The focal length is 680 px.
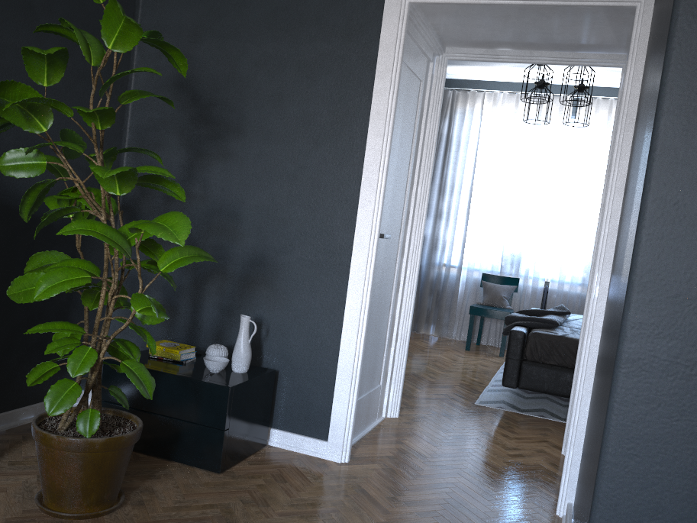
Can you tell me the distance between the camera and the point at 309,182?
10.8ft

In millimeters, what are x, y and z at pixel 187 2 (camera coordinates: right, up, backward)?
(-826, 1326, -3503)

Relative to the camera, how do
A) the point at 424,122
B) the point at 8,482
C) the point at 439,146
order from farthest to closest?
the point at 439,146
the point at 424,122
the point at 8,482

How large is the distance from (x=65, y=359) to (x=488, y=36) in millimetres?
2789

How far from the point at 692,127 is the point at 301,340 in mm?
2068

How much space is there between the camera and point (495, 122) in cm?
748

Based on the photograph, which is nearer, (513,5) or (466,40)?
(513,5)

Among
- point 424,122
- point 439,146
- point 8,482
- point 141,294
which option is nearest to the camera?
point 141,294

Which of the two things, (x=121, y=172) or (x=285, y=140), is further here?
(x=285, y=140)

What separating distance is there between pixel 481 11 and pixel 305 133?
3.38ft

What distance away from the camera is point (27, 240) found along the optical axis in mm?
3084

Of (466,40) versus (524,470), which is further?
(466,40)

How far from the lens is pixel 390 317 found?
393 centimetres

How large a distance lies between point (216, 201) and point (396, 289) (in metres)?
1.18

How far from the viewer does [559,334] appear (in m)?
4.73

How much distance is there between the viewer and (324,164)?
10.7 ft

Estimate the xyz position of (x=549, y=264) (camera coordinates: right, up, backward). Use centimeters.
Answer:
(229, -4, -772)

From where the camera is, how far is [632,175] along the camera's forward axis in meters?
2.37

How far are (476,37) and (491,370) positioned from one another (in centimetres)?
326

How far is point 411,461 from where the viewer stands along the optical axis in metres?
3.37

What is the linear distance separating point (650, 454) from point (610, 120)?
5966mm

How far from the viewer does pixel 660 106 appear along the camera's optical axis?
5.74 ft

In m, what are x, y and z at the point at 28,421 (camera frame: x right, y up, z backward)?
(-1.53, -0.77, -3.21)
